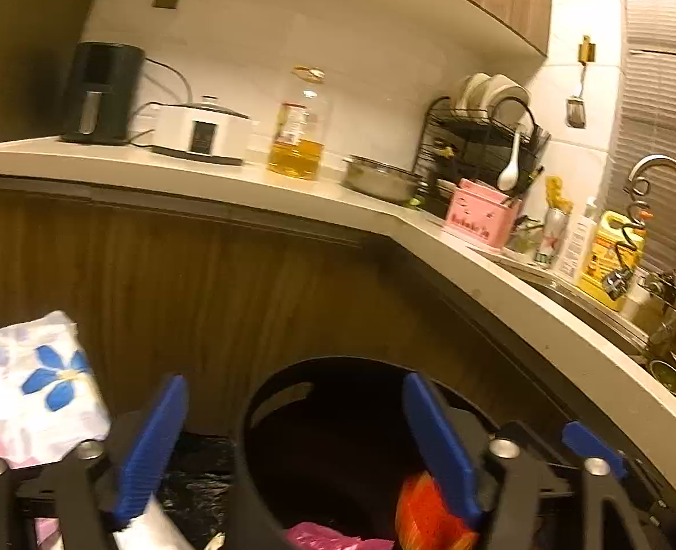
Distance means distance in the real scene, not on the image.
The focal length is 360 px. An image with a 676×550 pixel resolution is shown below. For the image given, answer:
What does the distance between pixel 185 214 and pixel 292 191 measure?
215mm

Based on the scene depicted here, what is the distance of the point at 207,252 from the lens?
0.69 meters

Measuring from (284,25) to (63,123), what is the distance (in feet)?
2.61

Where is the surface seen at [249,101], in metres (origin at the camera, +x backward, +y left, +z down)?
(-1.076, 0.285, -0.591)

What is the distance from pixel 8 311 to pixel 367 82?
134.5 centimetres

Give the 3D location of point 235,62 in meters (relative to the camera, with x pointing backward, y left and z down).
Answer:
(-1.013, 0.322, -0.723)

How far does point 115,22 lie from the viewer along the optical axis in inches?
31.59

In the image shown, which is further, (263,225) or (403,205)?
(403,205)

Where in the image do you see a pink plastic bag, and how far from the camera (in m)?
[338, 546], 0.296 m

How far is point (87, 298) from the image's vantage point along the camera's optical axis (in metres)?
0.63

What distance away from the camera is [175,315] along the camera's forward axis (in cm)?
71.5

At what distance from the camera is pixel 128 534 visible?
0.523ft

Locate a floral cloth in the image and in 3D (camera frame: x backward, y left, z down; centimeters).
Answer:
(10, 391), at (-21.1, 30.1, 10.7)

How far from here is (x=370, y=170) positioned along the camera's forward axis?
3.574 feet

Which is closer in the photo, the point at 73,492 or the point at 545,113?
the point at 73,492

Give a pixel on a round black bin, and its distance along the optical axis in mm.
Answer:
(243, 523), 168 mm

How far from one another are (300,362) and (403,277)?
492 millimetres

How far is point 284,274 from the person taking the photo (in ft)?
2.50

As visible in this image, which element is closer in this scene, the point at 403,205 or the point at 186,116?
the point at 186,116

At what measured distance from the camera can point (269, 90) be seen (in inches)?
42.78
